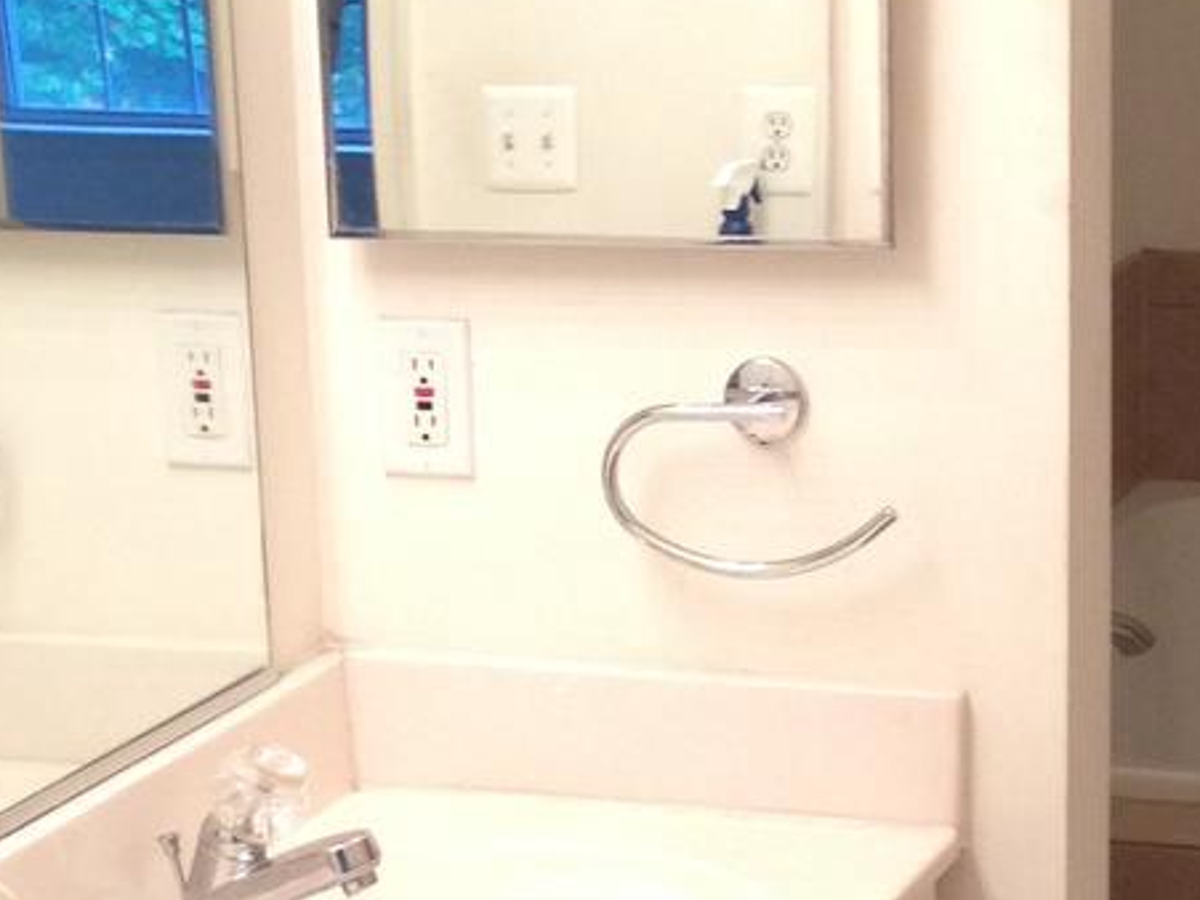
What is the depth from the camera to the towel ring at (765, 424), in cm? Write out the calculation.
Opposite edges: (671, 400), (799, 581)
True size across the view ~ 15.6 cm
Apparent size = sqrt((799 - 671)**2 + (581 - 400)**2) = 222 px
Focal length ~ 3900 px
Distance from the camera = focal length * true size / apparent size = 3900 * 15.6 / 222 = 274.1 cm
